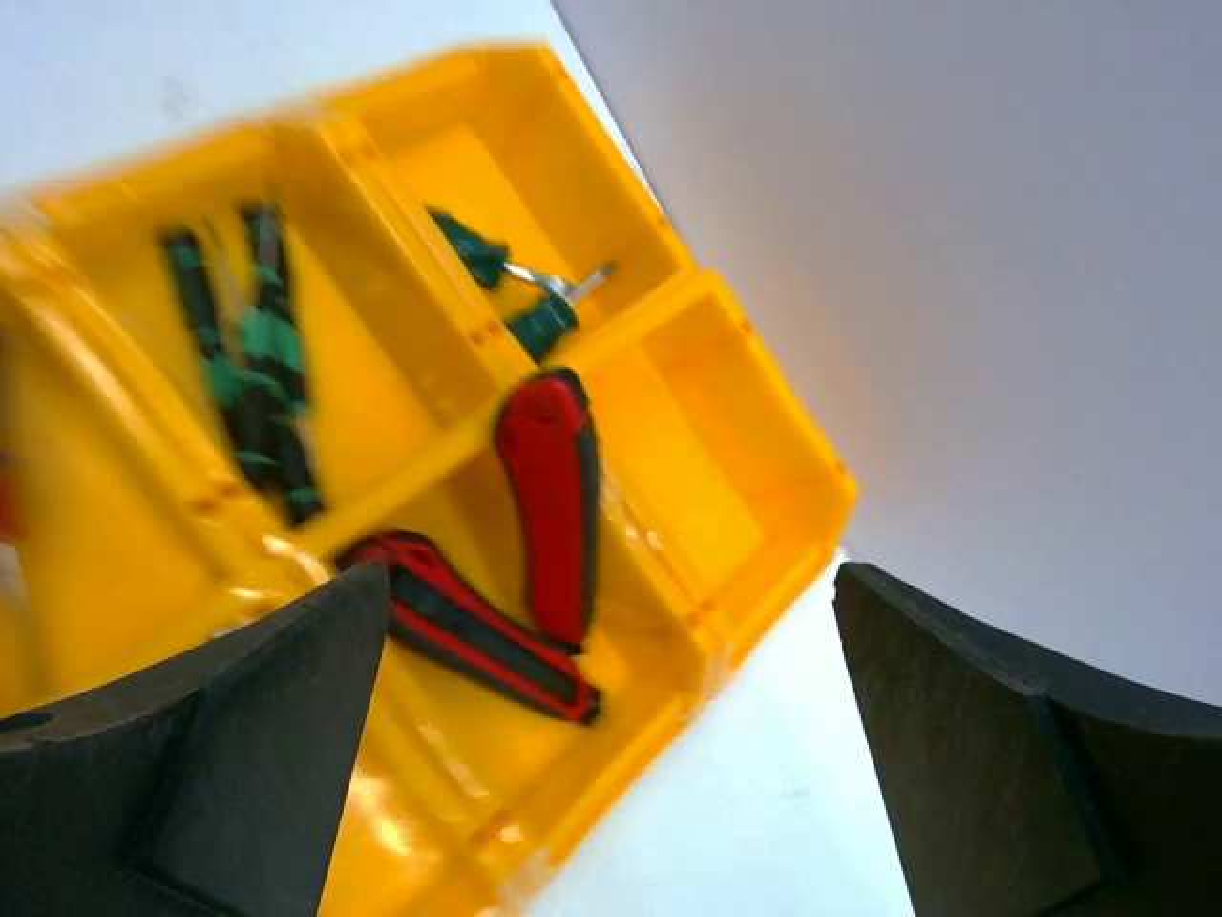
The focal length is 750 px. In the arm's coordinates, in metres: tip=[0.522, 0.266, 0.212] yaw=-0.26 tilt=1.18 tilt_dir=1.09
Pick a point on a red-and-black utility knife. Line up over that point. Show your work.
Red-and-black utility knife: pixel (545, 428)
Spot straight below the gripper: (406, 631)
Error right in the picture ≈ 0.031 m
Error up in the picture ≈ 0.069 m
Picture right, in the arm's axes = (cos(yaw), sin(yaw)) = (cos(-0.26), sin(-0.26)) = (0.966, -0.257)
Picture up, in the arm's axes = (-sin(yaw), cos(yaw)) = (0.257, 0.966)
Move = error right * picture right + error up * picture up = 0.031 * (0.966, -0.257) + 0.069 * (0.257, 0.966) = (0.048, 0.059) m
Goal = tip + move = (0.522, 0.266) + (0.048, 0.059) = (0.570, 0.325) m
Length of the move = sqrt(0.048^2 + 0.059^2) = 0.076 m
Lined up before moving (within 0.02 m)? 0.076 >= 0.02, so no
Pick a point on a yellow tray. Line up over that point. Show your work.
Yellow tray: pixel (149, 549)
Spot straight below the gripper: (406, 631)
Error right in the picture ≈ -0.093 m
Error up in the picture ≈ 0.032 m
Picture right, in the arm's axes = (cos(yaw), sin(yaw)) = (cos(-0.26), sin(-0.26)) = (0.966, -0.257)
Picture up, in the arm's axes = (-sin(yaw), cos(yaw)) = (0.257, 0.966)
Move = error right * picture right + error up * picture up = -0.093 * (0.966, -0.257) + 0.032 * (0.257, 0.966) = (-0.082, 0.055) m
Goal = tip + move = (0.522, 0.266) + (-0.082, 0.055) = (0.440, 0.321) m
Length of the move = sqrt((-0.082)^2 + 0.055^2) = 0.099 m
Lined up before moving (within 0.02 m)? 0.099 >= 0.02, so no
